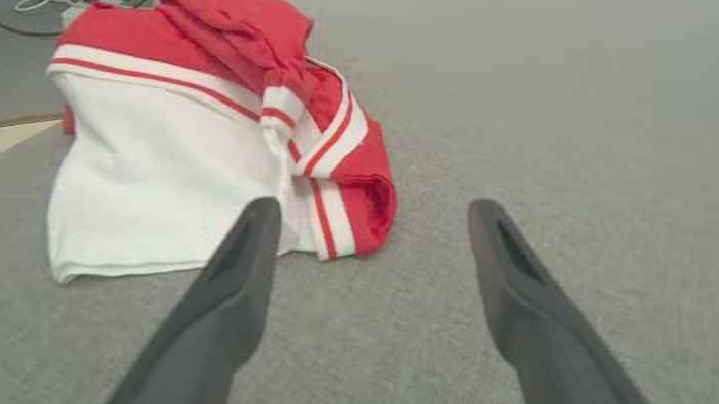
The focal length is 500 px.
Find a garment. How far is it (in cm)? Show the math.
Pixel: (218, 121)
Edge pixels: (76, 129), (361, 105)
Span in the image = √((361 - 76)² + (129 - 105)²) = 286 px
Real span ≈ 14.3 cm
Distance = focal length · real span / span in the image = 500 · 14.3 / 286 = 25.0 cm
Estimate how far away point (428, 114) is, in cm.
33.2
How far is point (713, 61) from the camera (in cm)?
65.6
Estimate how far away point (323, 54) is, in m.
0.399
